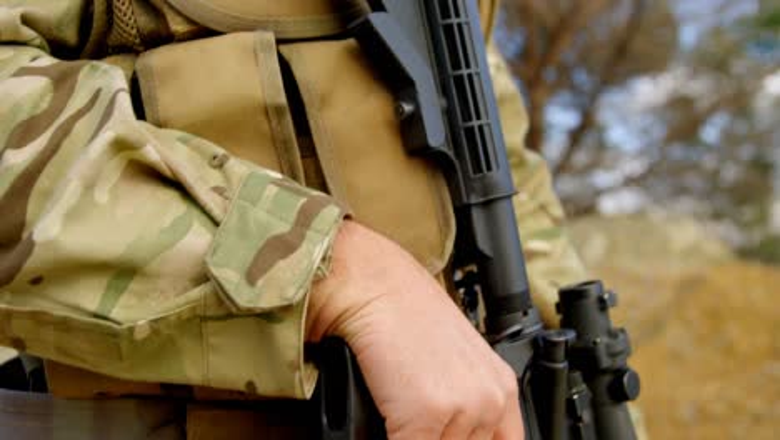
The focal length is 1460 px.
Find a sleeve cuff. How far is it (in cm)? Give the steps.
Position in the image: (269, 282)
Edge pixels: (255, 392), (280, 177)
Size in the image = sqrt((280 - 255)**2 + (392 - 177)**2) = 216 px
Real size ~ 14.0 cm
Depth = focal length * real size / size in the image = 1460 * 14.0 / 216 = 94.6 cm
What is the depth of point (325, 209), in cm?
96.3
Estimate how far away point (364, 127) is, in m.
1.09
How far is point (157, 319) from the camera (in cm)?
93.6
